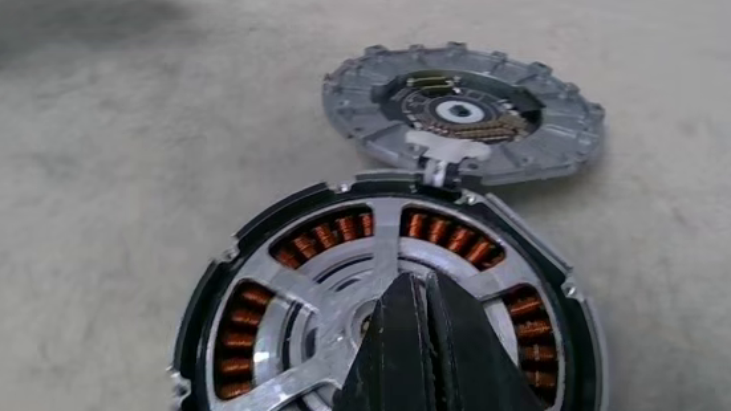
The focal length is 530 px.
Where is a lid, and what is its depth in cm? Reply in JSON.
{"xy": [537, 129], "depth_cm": 14.4}
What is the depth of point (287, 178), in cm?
14.5
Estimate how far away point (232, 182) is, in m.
0.142
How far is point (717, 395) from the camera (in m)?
0.108
